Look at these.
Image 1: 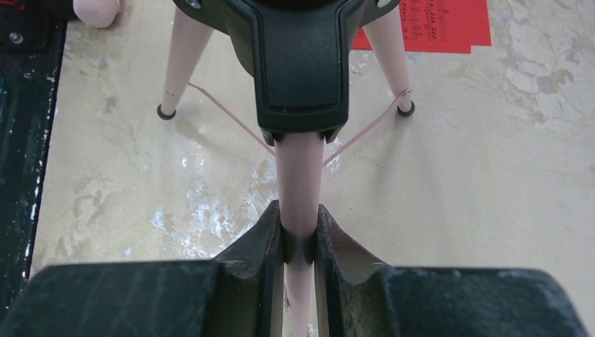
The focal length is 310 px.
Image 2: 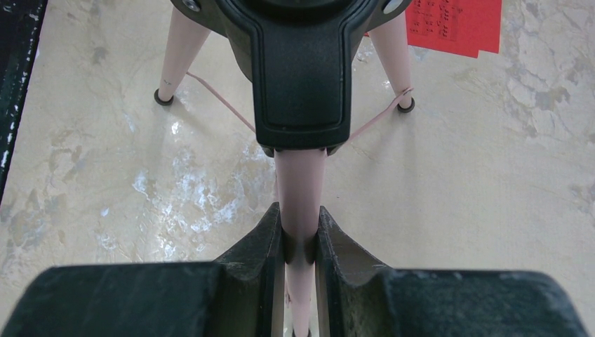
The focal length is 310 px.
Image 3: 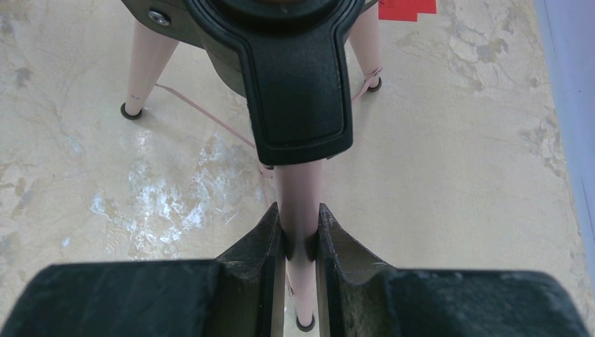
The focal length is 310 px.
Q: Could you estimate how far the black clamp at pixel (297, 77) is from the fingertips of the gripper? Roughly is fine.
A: Roughly 3 inches
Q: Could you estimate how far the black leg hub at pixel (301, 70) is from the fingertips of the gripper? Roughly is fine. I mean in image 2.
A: Roughly 3 inches
